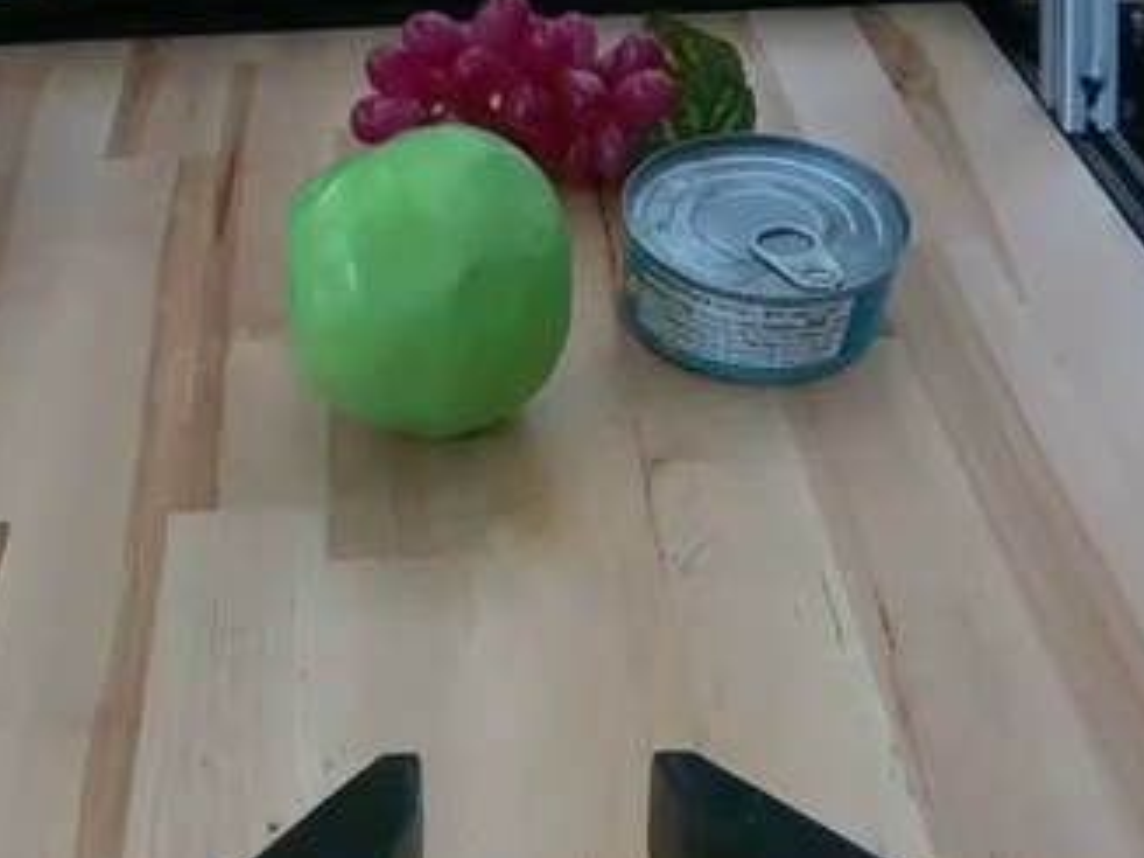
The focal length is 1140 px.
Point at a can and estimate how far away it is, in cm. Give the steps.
Pixel: (767, 222)
Edge pixels: (629, 254), (898, 263)
Size in the image = √((898 − 629)² + (263 − 254)²) = 269 px
Actual size ≈ 7.7 cm
Depth = focal length × actual size ÷ size in the image = 1140 × 7.7 ÷ 269 = 32.6 cm
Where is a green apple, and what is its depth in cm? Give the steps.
Pixel: (425, 218)
Edge pixels: (428, 127), (428, 432)
Size in the image = 432 − 127 = 305 px
Actual size ≈ 7.6 cm
Depth = focal length × actual size ÷ size in the image = 1140 × 7.6 ÷ 305 = 28.4 cm
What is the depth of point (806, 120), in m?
0.433
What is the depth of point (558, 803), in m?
0.255
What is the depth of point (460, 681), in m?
0.276
